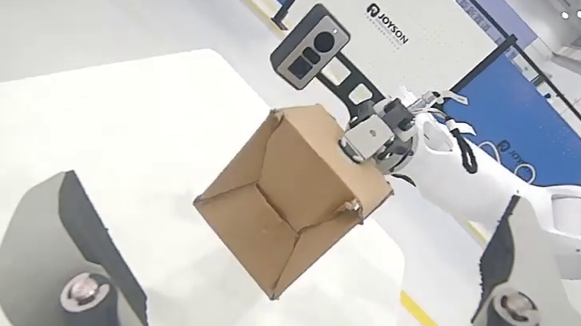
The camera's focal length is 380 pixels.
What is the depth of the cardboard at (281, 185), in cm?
21.3
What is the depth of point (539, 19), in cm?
629.1
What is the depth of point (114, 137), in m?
0.46
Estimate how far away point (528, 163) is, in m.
2.98
